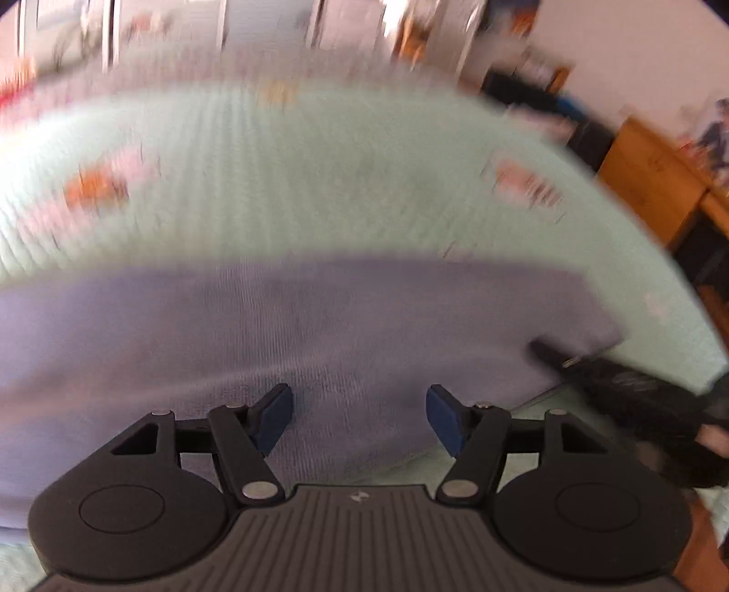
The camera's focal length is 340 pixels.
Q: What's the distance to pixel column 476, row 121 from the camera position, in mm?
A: 593 mm.
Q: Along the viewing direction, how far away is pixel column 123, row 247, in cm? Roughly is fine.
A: 21 cm.
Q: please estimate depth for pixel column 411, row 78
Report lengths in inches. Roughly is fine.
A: 31 in.
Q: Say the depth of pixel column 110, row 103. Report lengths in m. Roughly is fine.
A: 0.43 m.
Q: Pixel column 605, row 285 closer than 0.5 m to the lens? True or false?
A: True.
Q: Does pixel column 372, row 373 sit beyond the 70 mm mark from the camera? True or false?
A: True.
